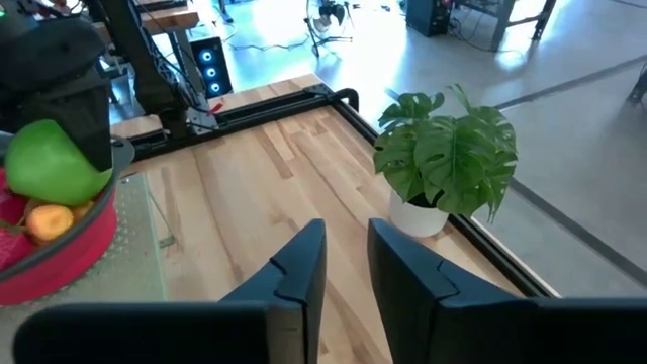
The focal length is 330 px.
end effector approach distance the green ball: 0.162 metres
